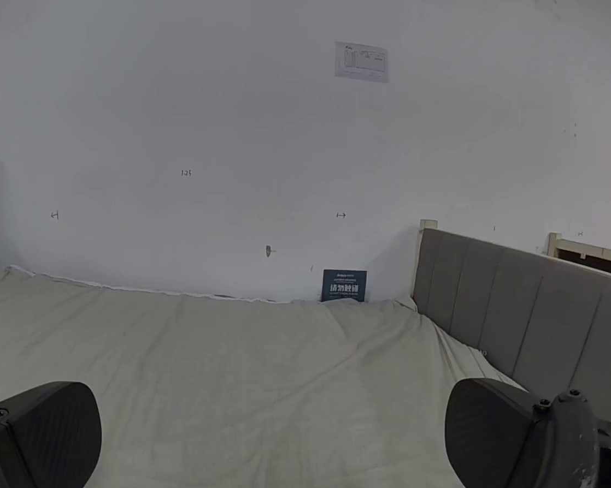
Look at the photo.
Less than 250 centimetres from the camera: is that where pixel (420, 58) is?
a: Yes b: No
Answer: a
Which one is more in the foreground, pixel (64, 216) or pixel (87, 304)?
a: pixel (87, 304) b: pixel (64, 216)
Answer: a
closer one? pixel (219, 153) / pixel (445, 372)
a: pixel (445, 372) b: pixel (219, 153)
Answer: a
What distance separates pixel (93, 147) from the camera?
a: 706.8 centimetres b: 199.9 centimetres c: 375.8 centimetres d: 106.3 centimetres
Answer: d
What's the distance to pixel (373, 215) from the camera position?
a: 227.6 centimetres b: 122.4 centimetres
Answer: b
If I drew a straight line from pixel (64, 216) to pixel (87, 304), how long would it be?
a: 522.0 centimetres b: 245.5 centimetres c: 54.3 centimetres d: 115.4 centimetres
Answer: c
